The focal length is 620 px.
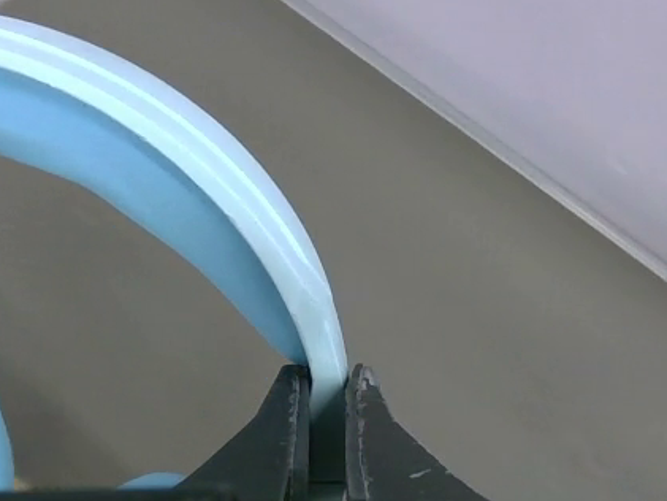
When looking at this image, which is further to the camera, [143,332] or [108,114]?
[143,332]

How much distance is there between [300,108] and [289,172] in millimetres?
60

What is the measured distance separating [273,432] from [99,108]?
0.229 ft

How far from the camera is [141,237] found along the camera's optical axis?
1.379 ft

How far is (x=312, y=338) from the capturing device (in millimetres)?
123

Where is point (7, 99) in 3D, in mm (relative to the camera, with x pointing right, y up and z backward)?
(-63, 29, -121)

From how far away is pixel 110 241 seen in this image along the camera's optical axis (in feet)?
1.359

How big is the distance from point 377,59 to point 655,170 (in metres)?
0.241

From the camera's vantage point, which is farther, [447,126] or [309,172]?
[447,126]

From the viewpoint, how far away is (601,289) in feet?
1.547

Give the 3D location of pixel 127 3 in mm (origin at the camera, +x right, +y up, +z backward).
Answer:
(-164, 196, -506)

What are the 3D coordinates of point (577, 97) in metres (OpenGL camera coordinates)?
(0.189, 0.118, -0.490)

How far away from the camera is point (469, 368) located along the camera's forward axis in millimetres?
422

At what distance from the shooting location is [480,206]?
0.485 m

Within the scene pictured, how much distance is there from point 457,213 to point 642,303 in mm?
159

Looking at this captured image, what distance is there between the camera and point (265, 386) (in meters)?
0.391

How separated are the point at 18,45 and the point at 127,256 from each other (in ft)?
1.016

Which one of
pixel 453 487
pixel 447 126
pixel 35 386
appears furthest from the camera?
pixel 447 126

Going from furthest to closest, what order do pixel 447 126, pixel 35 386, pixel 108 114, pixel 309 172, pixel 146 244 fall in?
1. pixel 447 126
2. pixel 309 172
3. pixel 146 244
4. pixel 35 386
5. pixel 108 114

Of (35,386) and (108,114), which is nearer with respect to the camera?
(108,114)

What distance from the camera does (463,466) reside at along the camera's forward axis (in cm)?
39.1

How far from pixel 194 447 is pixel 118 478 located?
0.046 metres

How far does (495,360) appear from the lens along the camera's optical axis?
1.406 feet
